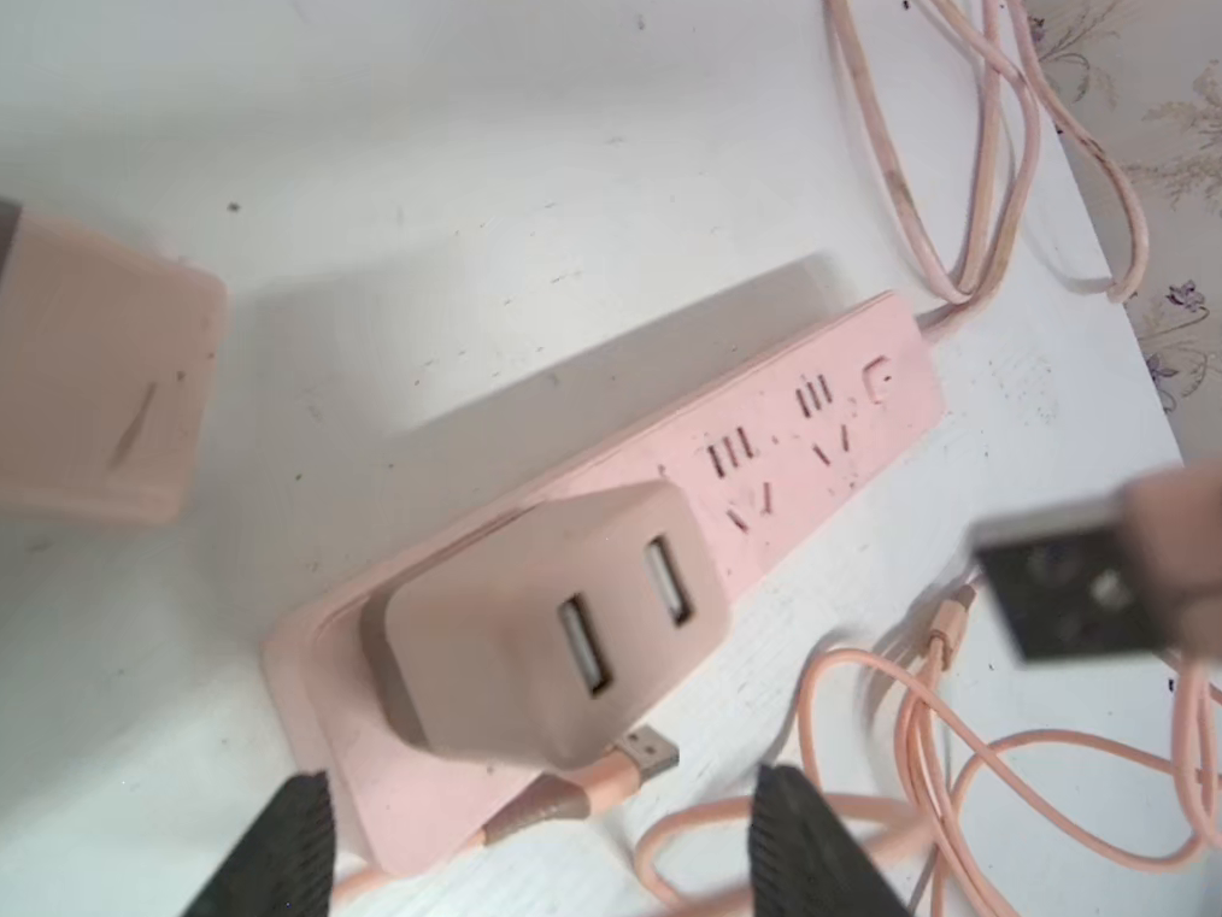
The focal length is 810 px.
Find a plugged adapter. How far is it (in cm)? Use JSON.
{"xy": [528, 645], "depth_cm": 10.5}
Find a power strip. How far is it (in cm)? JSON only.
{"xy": [800, 424], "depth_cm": 22.4}
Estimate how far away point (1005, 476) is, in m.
0.354
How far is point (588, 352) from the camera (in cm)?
22.0
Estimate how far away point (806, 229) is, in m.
0.303
